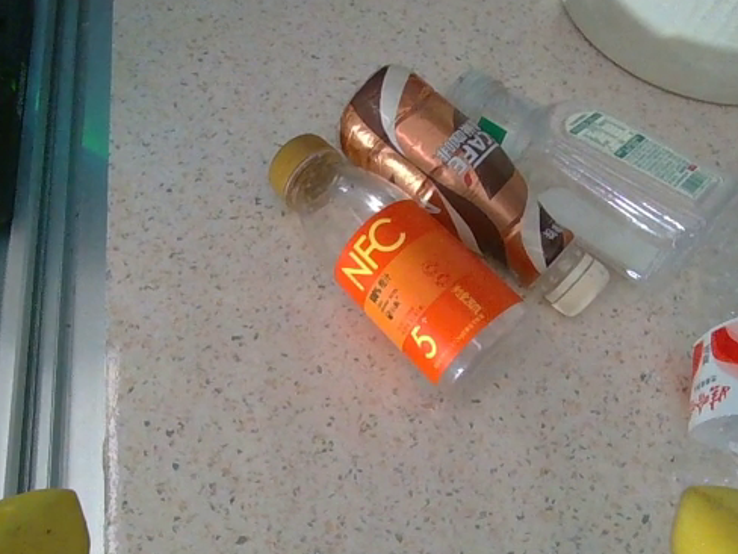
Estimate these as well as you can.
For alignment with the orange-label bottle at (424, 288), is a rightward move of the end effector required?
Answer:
Yes
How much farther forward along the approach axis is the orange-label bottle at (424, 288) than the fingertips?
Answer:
17.1 cm
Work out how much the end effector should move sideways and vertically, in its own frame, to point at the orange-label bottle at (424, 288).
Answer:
2.3 cm to the right, then 4.1 cm down
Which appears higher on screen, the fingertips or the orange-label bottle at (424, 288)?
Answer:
The orange-label bottle at (424, 288)
